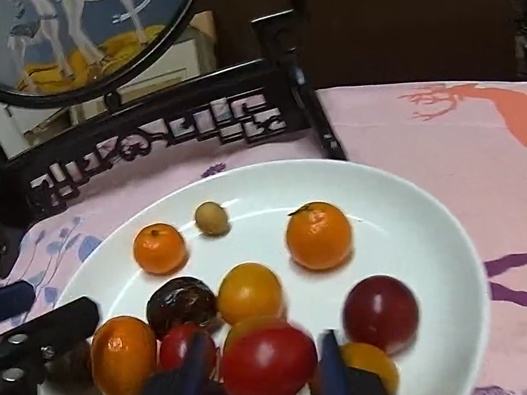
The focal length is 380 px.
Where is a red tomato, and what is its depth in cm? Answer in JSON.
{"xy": [269, 365], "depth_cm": 11.1}
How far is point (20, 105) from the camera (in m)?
0.308
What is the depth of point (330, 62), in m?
0.945
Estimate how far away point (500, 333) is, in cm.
16.9
